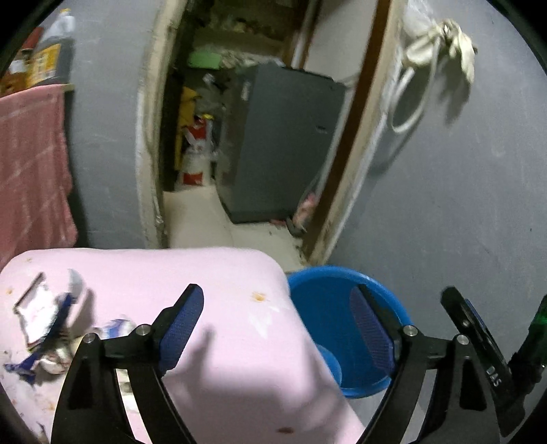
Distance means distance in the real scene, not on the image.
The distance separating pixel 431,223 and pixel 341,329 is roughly 46 cm.
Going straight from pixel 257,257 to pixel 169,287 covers 12 cm.
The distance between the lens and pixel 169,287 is 20 cm.
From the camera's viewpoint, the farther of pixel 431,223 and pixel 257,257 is pixel 431,223.
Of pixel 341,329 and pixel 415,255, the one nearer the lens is pixel 341,329.
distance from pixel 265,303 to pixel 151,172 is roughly 51 cm
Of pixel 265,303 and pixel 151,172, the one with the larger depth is pixel 151,172.
